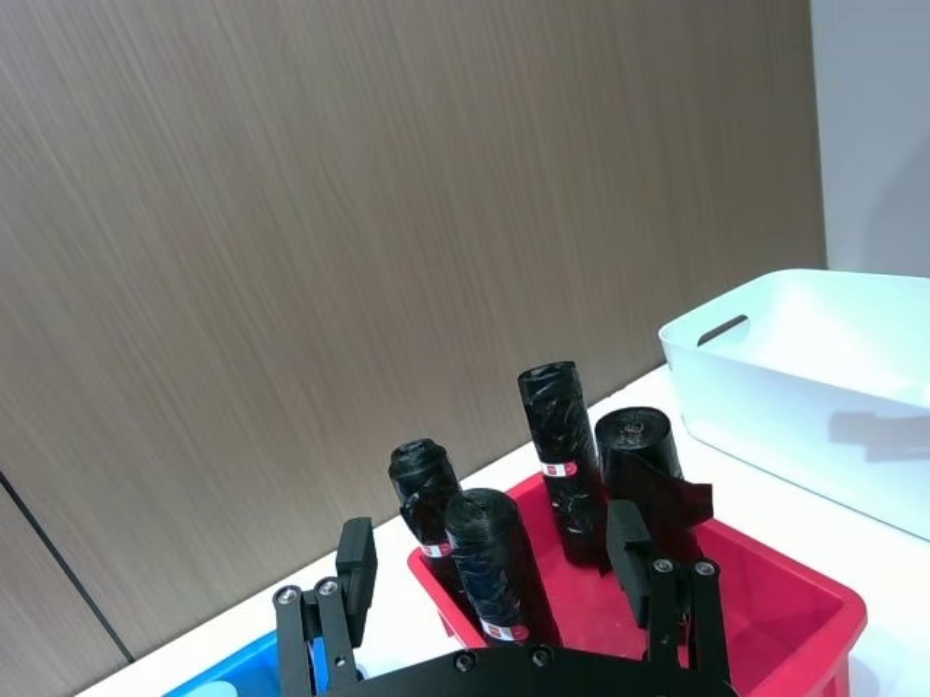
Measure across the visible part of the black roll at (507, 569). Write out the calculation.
Real span ~ 3.9 cm
Opposite edges: (463, 583), (534, 561)
Apparent span = sqrt((534 - 463)**2 + (583 - 561)**2) = 74 px
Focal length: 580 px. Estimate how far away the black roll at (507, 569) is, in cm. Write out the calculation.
Depth = focal length * real span / apparent span = 580 * 3.9 / 74 = 30.6 cm
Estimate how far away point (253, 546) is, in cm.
53.9
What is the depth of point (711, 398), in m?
0.519
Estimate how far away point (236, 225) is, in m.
0.486
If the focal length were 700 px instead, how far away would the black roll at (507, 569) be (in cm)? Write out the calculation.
Depth = focal length * real span / apparent span = 700 * 3.9 / 74 = 36.9 cm
